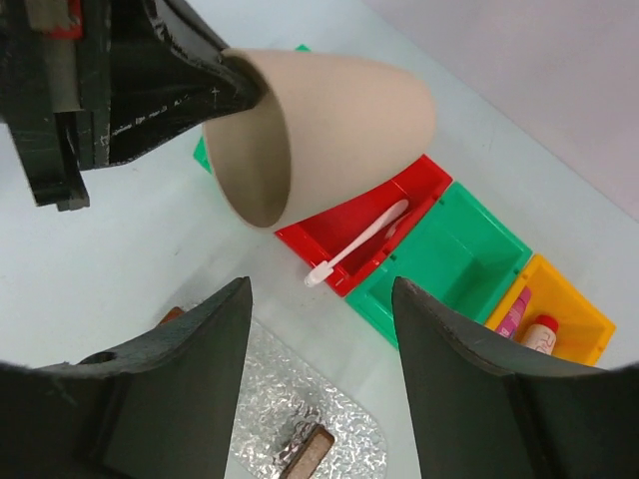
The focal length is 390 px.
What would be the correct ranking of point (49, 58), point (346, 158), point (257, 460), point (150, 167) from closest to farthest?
1. point (49, 58)
2. point (346, 158)
3. point (257, 460)
4. point (150, 167)

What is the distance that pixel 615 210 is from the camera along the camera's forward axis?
1.863 feet

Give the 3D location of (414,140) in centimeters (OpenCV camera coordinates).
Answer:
(4.7, -5.3, 20.3)

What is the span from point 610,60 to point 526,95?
0.106 meters

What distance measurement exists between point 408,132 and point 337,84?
5.1 centimetres

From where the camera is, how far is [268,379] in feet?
1.398

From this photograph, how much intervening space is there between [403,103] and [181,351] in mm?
158

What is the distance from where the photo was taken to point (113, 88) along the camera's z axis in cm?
13.5

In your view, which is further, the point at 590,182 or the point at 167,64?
the point at 590,182

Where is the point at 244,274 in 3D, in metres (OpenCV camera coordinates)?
(-0.093, 0.039, 0.456)

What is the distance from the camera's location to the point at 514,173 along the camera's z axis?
0.558 meters

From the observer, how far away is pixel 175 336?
3.52 inches

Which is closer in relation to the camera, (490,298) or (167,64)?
(167,64)

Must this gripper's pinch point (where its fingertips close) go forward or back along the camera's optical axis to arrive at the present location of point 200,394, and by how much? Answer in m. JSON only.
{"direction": "back", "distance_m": 0.061}

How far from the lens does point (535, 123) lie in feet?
1.827

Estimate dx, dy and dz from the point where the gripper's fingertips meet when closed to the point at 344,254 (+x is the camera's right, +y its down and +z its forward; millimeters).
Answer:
(24, -2, 285)

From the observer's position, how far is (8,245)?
1.379 feet

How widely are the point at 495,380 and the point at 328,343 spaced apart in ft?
1.319

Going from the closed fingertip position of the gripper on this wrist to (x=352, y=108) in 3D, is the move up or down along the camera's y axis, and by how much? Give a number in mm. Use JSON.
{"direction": "up", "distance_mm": 73}

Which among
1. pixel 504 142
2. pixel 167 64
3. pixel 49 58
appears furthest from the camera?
pixel 504 142

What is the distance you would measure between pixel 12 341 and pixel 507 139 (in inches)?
26.24

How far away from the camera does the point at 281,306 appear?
1.485 feet

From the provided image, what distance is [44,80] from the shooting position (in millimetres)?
96

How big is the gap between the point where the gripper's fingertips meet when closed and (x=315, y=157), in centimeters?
5.1

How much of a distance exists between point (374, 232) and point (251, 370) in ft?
0.691

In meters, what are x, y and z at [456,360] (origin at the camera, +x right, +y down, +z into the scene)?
(0.026, 0.024, 0.077)

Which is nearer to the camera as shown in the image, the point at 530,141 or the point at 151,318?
the point at 151,318
